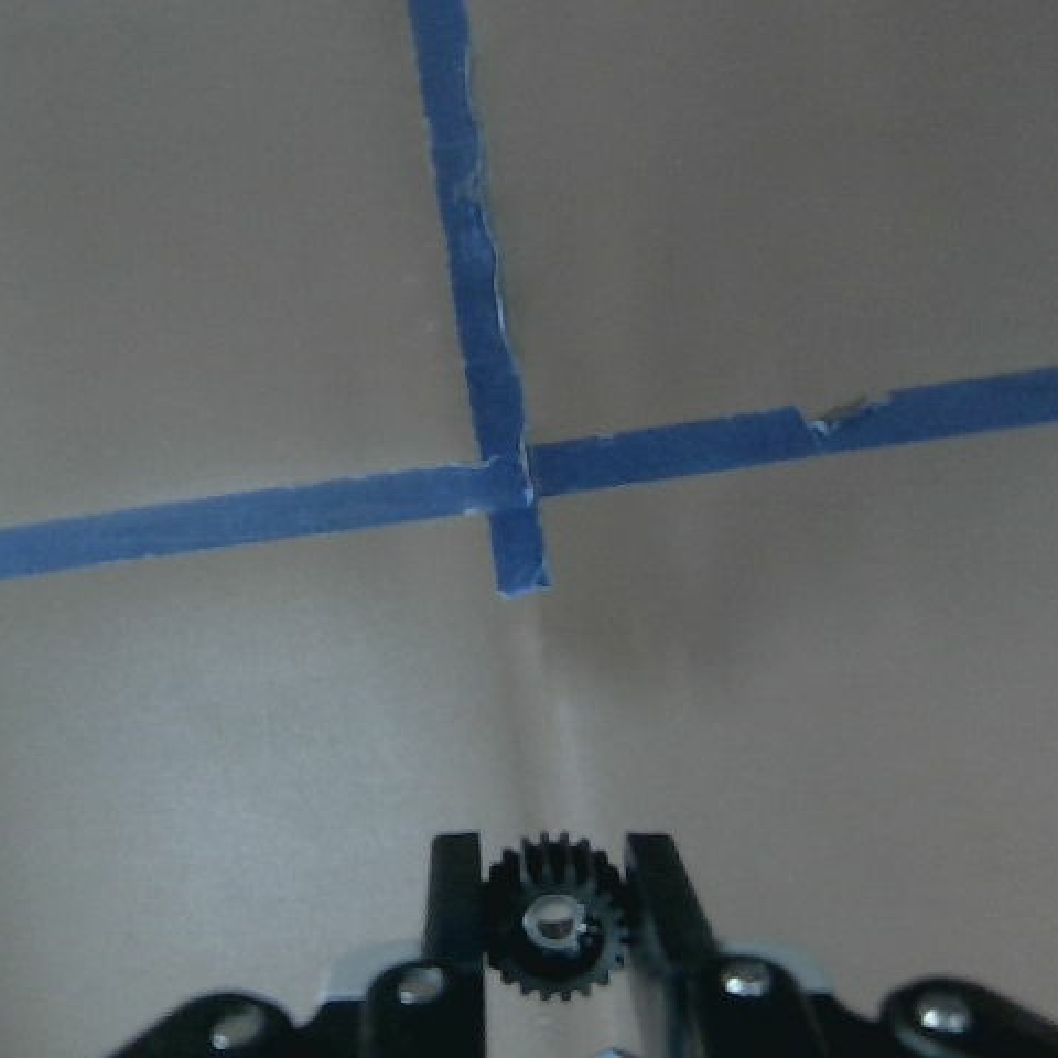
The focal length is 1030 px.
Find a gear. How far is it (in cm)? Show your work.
Pixel: (556, 937)
Edge pixels: (557, 840), (557, 995)
Apparent span = 995 - 840 = 155 px
Real span ≈ 2.1 cm
Distance from the camera = focal length × real span / apparent span = 1030 × 2.1 / 155 = 14.0 cm
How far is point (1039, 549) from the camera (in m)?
0.190
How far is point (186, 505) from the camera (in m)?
0.195
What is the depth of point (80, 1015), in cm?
21.8
